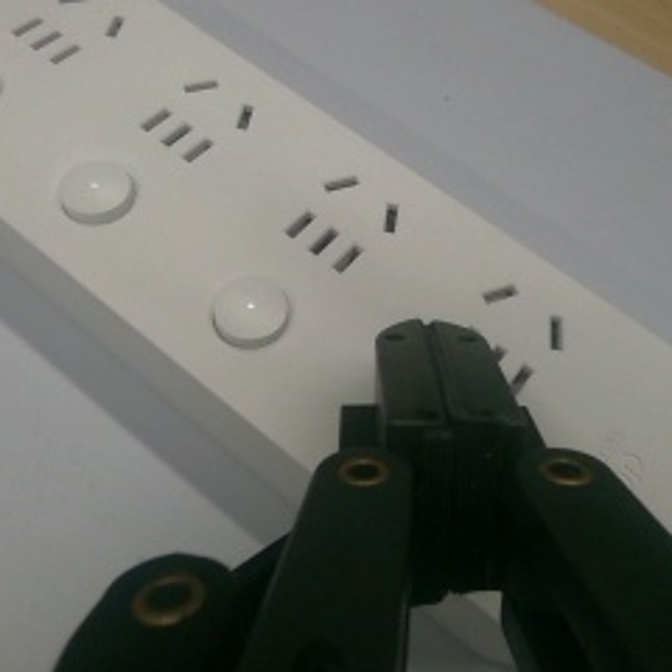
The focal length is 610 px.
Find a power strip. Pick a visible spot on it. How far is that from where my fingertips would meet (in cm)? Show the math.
Where the fingertips would meet: pixel (405, 371), depth ~ 11.2 cm
Power strip: pixel (228, 233), depth ~ 12.2 cm
Ahead = object depth - fingertip depth = 12.2 - 11.2 = 1.0 cm
Right of the fingertips ~ -3.5 cm
Down from the fingertips ~ -2.7 cm
Straight-line distance = sqrt(ahead**2 + right**2 + down**2) = sqrt(1.0**2 + (-3.5)**2 + (-2.7)**2) = 4.5 cm
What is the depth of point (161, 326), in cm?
11.2
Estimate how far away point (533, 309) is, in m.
0.124
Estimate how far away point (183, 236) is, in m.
0.121
